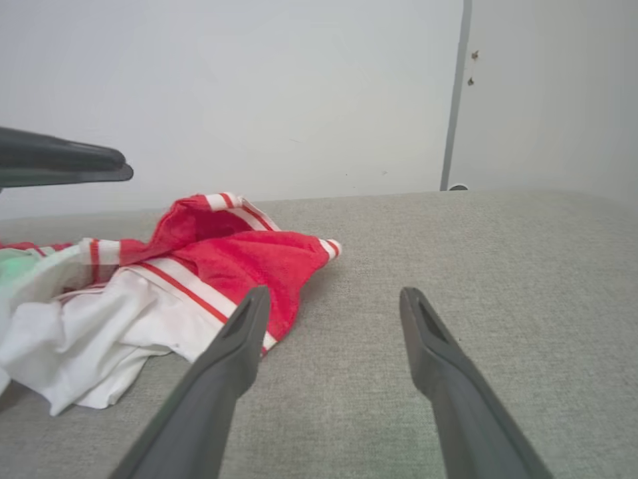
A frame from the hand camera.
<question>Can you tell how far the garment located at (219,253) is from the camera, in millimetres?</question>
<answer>I'd estimate 203 millimetres.</answer>
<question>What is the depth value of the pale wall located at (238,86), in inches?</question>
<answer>It's about 20.6 inches away.</answer>
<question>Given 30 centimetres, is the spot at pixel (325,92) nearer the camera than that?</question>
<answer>Nope.</answer>
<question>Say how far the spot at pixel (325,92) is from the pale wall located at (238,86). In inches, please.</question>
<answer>About 5.2 inches apart.</answer>
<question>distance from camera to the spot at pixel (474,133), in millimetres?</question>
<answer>584 millimetres from the camera.</answer>
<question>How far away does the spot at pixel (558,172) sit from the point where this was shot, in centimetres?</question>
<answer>Somewhere near 60.8 centimetres.</answer>
